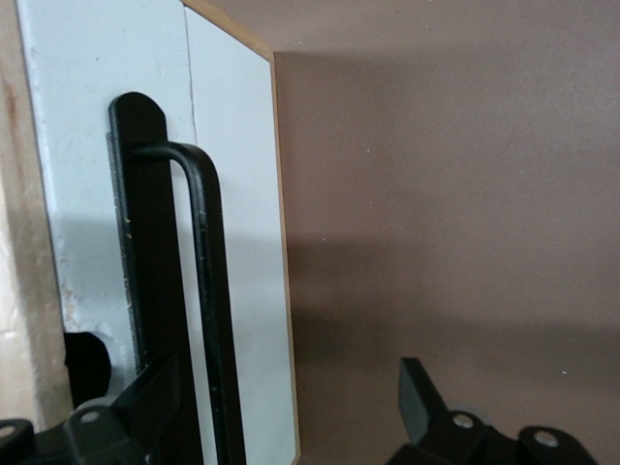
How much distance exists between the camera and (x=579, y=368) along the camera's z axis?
0.25 meters

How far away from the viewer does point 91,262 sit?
140 millimetres

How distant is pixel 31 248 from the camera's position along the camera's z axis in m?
0.12

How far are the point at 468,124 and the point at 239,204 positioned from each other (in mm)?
164

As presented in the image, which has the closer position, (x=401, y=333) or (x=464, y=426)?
(x=464, y=426)

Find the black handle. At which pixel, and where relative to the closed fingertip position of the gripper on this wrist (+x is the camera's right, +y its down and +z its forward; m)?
[215,291], offset (-0.030, -0.039, -0.007)

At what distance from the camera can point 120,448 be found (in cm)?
8.5

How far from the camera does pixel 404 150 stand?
0.27 meters

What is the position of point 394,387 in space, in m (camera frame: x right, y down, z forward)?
(0.065, 0.120, 0.297)

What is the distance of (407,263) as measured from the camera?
0.28 metres

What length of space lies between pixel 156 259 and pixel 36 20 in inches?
3.64

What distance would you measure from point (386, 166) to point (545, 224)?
0.11m

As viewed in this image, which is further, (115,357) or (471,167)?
(471,167)

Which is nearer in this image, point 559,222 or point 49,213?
point 49,213

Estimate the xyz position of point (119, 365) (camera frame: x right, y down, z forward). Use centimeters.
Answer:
(-7.8, 5.2, 15.1)

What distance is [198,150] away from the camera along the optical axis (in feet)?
0.51

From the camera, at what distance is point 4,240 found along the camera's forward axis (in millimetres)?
112

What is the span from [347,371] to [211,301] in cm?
18.8
